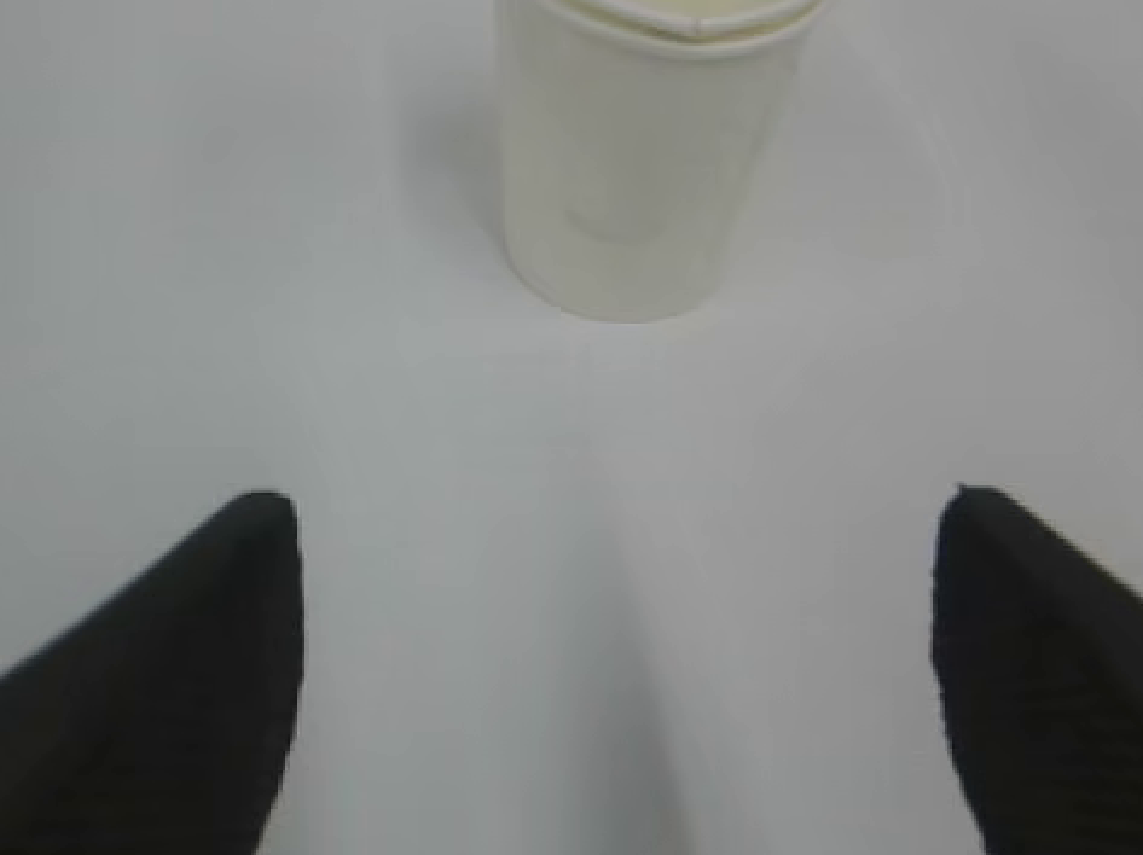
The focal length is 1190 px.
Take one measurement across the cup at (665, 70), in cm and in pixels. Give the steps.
True span ≈ 5.6 cm
Edges: (499, 70), (793, 70)
Span in pixels = 793 - 499 = 294 px
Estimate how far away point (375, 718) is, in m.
0.196
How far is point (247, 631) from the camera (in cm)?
10.1
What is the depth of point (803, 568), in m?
0.225
